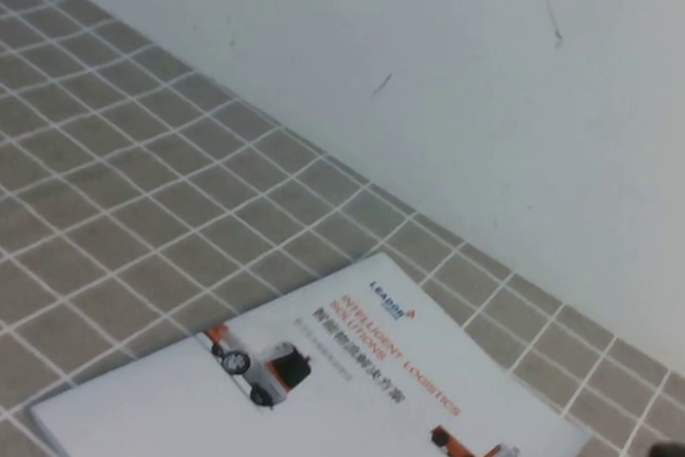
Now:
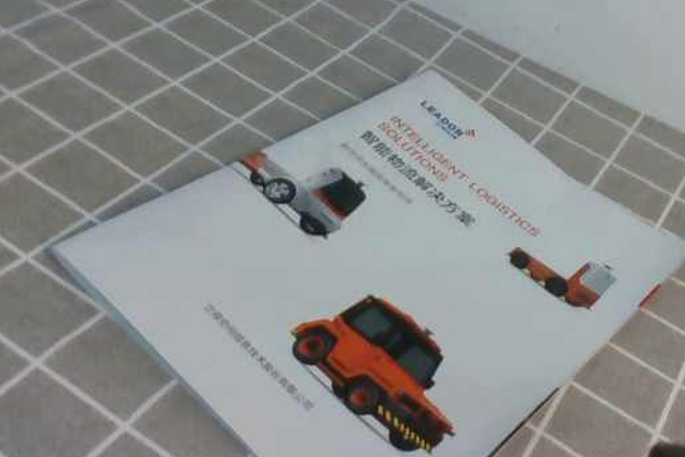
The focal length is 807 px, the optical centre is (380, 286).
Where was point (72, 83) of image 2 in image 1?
[65, 248]
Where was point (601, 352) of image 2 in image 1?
out of view
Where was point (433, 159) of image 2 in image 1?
[374, 338]
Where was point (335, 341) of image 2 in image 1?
out of view
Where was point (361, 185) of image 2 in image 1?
[308, 359]
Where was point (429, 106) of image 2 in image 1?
[377, 286]
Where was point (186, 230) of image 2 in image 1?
[149, 395]
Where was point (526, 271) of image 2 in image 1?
[444, 449]
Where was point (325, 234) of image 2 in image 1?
[271, 405]
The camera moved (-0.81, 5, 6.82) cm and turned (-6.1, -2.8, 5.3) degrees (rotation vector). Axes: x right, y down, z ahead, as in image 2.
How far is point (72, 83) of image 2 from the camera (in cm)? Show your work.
Same point in image 1: (65, 248)
Lens distortion: small
Corrected for the turn = (65, 248) rotated by (6.1, 2.8, -5.3) degrees = (101, 190)
Parallax in y = 190 - 83 = 107 px
Pixels from centre = 190 - 286 = -96 px
Depth = (focal length · move down - pixels from centre · move ahead) / parallax = (807 · 5 - (-96) · 6.82) / 107 = (4035 - (-654.72)) / 107 = 4689.72 / 107 = 43.8 cm
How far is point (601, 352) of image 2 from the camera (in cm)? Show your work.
Same point in image 1: out of view, so can't triangulate
Estimated depth ≈ 41.0 cm
